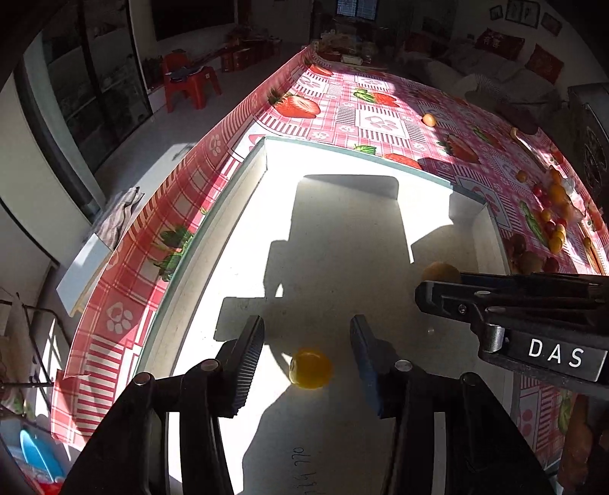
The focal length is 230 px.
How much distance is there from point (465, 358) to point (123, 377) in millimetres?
218

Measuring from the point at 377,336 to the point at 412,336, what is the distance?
24 millimetres

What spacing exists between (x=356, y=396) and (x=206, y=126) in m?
1.675

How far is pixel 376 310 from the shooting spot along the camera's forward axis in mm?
140

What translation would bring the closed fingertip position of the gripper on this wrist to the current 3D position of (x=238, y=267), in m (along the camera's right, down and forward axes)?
(-0.044, -0.030, 0.019)

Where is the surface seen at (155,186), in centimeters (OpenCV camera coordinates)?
(-77.2, -38.1, 97.9)

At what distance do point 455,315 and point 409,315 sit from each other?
0.037 metres

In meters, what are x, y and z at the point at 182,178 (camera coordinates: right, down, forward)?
(-0.087, -0.057, 0.141)

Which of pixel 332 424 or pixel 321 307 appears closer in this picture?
pixel 332 424

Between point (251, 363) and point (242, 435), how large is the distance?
52 mm

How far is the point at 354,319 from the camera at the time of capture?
0.112 metres

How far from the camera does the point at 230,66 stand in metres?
2.036

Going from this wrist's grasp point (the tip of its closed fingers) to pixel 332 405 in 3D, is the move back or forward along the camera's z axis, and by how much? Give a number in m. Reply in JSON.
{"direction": "back", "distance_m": 0.022}

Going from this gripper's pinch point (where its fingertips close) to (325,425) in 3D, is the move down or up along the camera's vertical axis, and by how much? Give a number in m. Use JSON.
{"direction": "down", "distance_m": 0.053}

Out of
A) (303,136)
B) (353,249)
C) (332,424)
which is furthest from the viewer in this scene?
(303,136)

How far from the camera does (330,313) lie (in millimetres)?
137

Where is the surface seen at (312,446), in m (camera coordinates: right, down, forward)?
(0.003, 0.099, 0.096)

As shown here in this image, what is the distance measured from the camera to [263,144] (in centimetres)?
17.3

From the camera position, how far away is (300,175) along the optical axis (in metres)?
0.197

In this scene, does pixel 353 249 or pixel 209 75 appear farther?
pixel 209 75

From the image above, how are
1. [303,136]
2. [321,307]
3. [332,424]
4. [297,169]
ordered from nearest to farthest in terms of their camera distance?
[332,424]
[321,307]
[297,169]
[303,136]

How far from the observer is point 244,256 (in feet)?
0.506

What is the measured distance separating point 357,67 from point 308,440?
0.731 metres

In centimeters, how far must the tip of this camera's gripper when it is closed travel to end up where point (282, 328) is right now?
1.4

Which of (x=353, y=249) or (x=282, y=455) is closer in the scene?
(x=282, y=455)

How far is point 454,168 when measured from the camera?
0.240m

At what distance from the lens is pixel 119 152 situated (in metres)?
1.138
